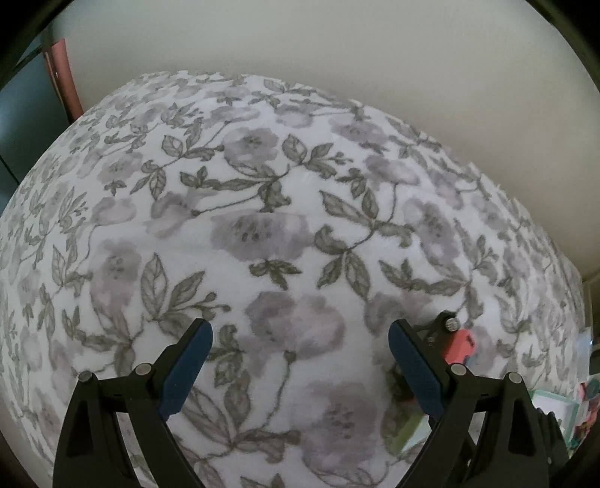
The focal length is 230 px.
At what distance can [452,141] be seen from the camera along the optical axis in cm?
29.1

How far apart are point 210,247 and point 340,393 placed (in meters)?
0.142

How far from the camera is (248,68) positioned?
0.331 meters

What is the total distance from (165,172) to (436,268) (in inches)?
11.22

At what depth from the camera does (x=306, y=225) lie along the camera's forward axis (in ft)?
0.591

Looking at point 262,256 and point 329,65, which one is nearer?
point 262,256

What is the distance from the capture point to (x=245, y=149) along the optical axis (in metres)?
0.223

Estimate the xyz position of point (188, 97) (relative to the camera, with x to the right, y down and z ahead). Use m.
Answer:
(-0.181, -0.262, 0.278)

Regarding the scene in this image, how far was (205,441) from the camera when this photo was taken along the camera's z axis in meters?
0.110

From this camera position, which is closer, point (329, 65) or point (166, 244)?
point (166, 244)

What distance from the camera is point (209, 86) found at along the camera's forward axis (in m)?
0.296

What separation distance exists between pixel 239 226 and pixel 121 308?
0.119 m

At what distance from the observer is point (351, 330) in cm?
15.5

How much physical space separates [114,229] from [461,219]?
0.362 m

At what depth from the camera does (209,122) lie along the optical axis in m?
0.245

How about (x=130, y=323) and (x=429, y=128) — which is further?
(x=429, y=128)

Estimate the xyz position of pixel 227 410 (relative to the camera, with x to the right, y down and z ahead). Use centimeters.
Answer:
(-4.7, 10.1, 12.3)

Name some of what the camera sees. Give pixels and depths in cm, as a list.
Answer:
- floral bedspread (263, 233): 17.3 cm
